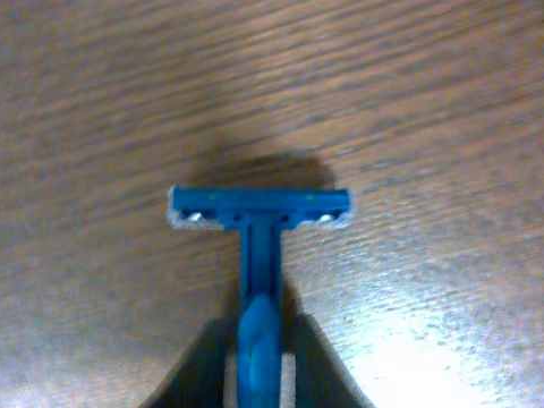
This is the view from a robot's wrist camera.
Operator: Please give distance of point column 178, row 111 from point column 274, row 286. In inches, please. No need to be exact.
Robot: around 2 inches
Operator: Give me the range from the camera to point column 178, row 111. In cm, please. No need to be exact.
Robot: around 9 centimeters
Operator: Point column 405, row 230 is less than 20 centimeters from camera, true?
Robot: yes
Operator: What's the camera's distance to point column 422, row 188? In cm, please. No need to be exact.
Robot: around 10 centimeters
